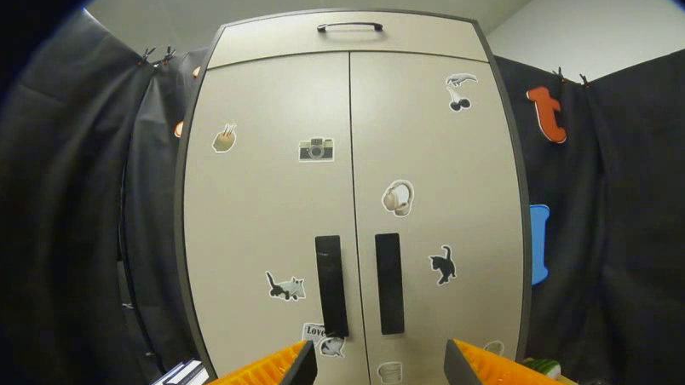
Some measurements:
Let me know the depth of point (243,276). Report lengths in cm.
32.4 centimetres
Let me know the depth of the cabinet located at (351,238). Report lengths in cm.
32.8 centimetres
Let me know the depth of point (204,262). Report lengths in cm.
32.9 centimetres
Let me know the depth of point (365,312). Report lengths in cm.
31.1 centimetres
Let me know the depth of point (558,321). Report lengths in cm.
70.0 centimetres
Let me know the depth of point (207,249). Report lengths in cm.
33.2 centimetres
